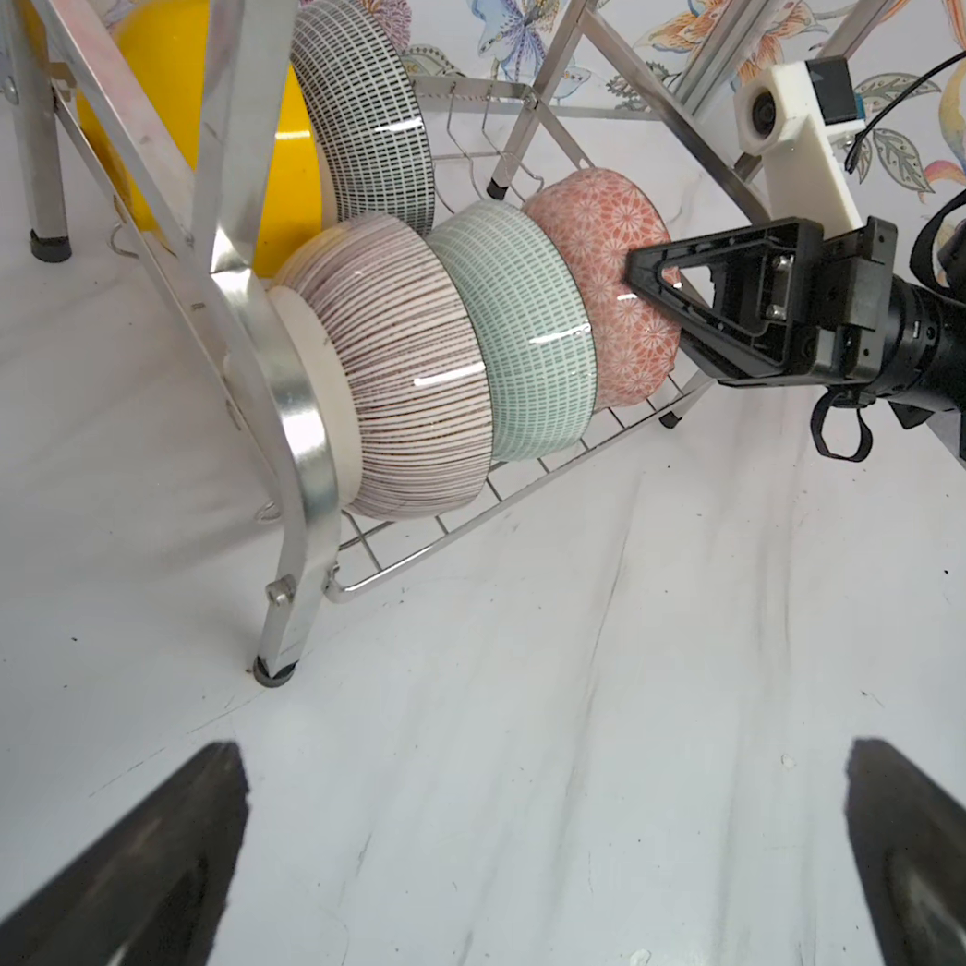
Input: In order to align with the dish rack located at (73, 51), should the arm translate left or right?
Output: Left!
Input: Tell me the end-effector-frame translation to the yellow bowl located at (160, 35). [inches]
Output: In the end effector's own frame, reaching the yellow bowl located at (160, 35) takes a move of 5.3 inches to the left, 4.1 inches up and 7.8 inches forward.
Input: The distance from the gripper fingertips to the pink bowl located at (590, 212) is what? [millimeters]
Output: The gap is 238 millimeters.
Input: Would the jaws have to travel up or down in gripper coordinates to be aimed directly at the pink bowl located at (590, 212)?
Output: In the end effector's frame, the vertical direction toward the pink bowl located at (590, 212) is up.
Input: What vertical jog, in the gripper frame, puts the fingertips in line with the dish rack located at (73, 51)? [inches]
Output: The up/down offset of the dish rack located at (73, 51) from the tool axis, in the tool frame, is 3.9 inches up.
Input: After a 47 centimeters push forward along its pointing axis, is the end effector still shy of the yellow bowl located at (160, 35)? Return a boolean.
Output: False
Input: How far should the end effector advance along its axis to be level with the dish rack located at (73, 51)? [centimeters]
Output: The dish rack located at (73, 51) is 15.3 centimeters ahead.
